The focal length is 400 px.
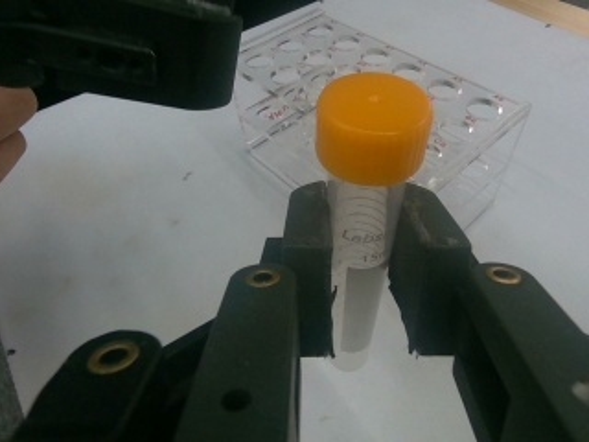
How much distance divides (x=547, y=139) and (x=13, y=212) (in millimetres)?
369

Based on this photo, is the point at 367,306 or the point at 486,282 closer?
the point at 486,282

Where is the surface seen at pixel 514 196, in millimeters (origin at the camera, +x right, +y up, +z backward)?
(139, 16, -242)

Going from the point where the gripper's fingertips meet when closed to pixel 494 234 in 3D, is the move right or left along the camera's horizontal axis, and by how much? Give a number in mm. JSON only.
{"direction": "right", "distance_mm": 98}

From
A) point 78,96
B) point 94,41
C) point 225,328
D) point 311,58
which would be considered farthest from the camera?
point 78,96

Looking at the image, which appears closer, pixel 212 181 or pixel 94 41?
pixel 94 41

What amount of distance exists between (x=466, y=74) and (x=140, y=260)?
0.290 m

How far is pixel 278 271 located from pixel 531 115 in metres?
0.294

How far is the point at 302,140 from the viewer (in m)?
0.248

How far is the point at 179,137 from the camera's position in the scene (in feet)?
1.023

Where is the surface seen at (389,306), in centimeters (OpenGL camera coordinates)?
(5.0, -4.5, -20.7)

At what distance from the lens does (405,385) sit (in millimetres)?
181

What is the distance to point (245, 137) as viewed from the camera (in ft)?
0.948

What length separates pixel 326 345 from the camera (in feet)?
0.260

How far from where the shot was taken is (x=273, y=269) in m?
0.074

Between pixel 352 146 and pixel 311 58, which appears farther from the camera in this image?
pixel 311 58

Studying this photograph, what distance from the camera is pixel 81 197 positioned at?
0.282 metres

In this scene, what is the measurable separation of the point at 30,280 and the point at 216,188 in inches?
4.65

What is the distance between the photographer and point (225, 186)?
0.274 m

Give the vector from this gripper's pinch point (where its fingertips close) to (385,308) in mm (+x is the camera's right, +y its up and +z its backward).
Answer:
(29, -39, -95)

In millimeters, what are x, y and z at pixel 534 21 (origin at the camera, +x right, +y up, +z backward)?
(236, 197, -372)

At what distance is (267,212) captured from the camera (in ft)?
0.839

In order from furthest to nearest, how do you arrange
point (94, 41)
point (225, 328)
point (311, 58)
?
1. point (311, 58)
2. point (94, 41)
3. point (225, 328)

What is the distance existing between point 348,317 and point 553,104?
0.947 ft

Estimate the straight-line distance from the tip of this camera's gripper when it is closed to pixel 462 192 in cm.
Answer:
14.7

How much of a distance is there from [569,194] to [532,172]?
0.027 metres

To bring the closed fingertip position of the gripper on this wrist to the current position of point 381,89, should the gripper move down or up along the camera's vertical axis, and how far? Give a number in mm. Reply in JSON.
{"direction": "up", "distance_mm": 30}
